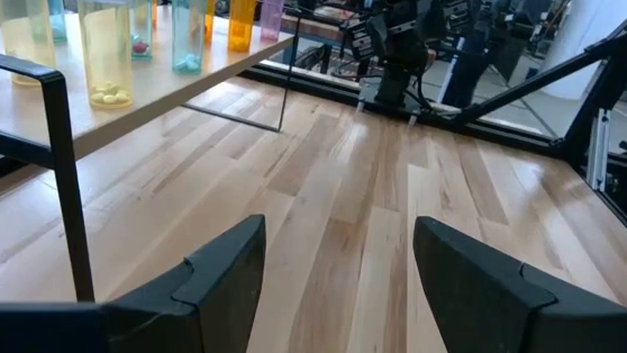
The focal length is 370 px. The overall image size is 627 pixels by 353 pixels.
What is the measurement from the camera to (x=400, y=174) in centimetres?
52.1

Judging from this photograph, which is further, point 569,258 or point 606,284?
point 569,258

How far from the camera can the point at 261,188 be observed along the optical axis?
1.401 feet

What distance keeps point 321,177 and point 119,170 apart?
23.8cm

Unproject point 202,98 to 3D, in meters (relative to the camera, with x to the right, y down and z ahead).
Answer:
(-0.192, -0.135, 0.627)

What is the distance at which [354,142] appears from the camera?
590mm

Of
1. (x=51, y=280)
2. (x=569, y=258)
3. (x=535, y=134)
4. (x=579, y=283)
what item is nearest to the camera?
(x=51, y=280)

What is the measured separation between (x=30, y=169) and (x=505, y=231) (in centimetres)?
53.9

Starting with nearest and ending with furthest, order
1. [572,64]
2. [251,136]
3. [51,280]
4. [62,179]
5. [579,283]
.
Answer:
[62,179], [51,280], [579,283], [251,136], [572,64]

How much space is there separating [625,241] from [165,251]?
567 mm

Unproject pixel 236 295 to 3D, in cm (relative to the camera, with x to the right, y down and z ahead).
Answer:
(-1.6, 2.5, 7.6)

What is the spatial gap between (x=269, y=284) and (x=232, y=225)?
0.080m

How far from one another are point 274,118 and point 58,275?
398 millimetres

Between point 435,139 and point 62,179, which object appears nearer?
point 62,179

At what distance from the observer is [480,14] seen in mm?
545

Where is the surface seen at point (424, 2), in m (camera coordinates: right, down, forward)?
(0.171, -0.269, 0.556)

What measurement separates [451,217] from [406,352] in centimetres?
21.4

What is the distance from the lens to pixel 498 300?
6.8 cm

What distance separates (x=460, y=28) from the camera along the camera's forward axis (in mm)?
553

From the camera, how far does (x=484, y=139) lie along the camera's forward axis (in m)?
0.717

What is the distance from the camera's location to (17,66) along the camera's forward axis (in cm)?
14.1

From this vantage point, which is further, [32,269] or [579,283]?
[579,283]

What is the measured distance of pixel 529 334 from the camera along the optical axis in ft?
0.198
